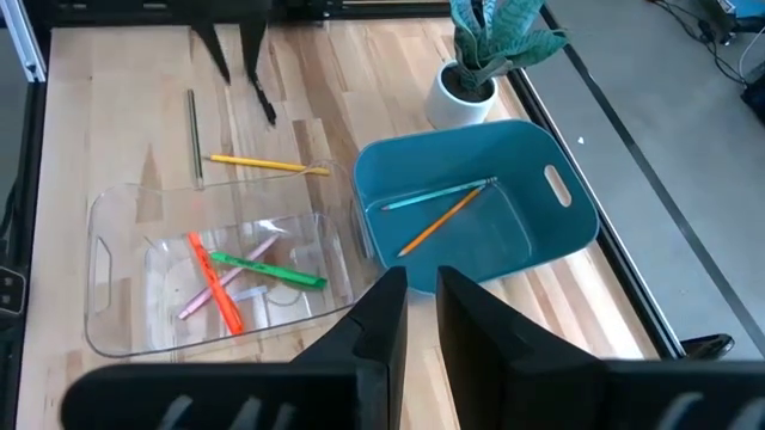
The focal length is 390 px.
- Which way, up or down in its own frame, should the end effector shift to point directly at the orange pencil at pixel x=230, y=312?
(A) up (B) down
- (B) down
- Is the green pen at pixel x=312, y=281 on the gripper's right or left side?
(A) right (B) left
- (B) left
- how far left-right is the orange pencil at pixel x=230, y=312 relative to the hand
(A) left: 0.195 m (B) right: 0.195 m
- (A) left: 0.195 m
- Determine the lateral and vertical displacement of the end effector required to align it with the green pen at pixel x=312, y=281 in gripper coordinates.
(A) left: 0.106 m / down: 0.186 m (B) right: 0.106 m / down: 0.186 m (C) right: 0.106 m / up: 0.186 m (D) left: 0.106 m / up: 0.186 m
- (A) left: 0.106 m / down: 0.186 m
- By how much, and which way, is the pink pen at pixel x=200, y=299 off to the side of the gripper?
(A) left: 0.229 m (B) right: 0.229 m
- (A) left: 0.229 m
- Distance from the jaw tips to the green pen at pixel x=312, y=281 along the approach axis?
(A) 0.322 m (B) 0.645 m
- (A) 0.322 m
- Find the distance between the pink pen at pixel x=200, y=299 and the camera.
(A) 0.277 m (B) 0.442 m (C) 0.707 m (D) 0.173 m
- (B) 0.442 m
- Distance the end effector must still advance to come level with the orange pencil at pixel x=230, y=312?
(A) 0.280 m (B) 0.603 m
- (A) 0.280 m
